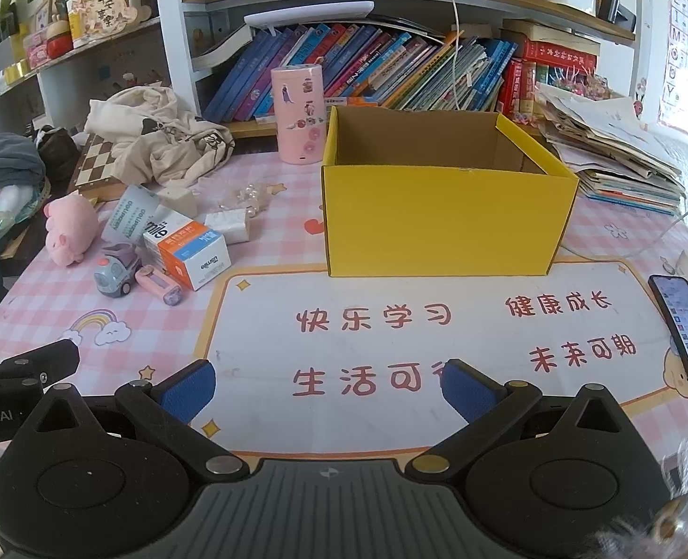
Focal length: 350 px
sensor-to-spot at pixel (416, 401) distance - 10 inches
estimated depth of the spot at pixel (380, 119) - 17 inches
foreground pick, the spot at pixel (251, 226) vs the spot at pixel (187, 103) - The spot at pixel (251, 226)
deeper object, the spot at pixel (553, 118) vs the spot at pixel (486, 193) - The spot at pixel (553, 118)
the spot at pixel (409, 320) camera range - 12 inches
true distance the spot at pixel (486, 193) to the spot at pixel (553, 118) - 15 inches
the spot at pixel (409, 320) / the spot at pixel (187, 103) distance - 22 inches
the spot at pixel (251, 226) to the spot at pixel (380, 119) straight line - 9 inches
